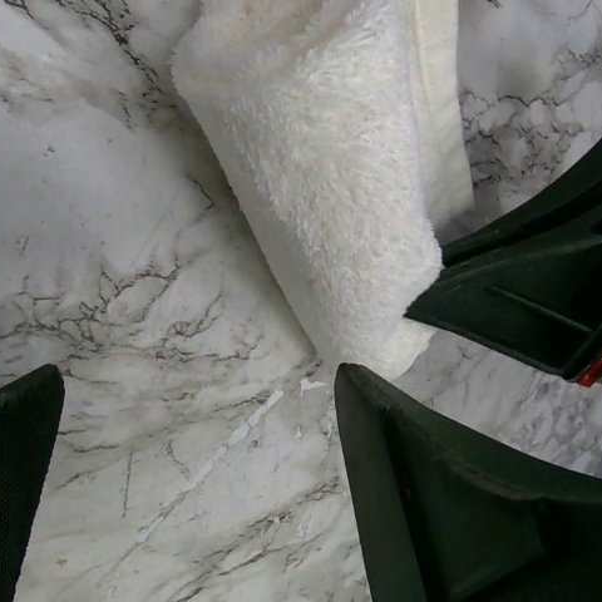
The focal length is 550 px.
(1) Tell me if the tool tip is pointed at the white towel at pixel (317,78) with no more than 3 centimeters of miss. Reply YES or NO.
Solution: NO
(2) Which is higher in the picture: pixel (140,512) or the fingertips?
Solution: the fingertips
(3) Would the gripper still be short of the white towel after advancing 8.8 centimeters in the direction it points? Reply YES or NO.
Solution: NO
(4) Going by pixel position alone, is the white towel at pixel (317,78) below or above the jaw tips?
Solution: above
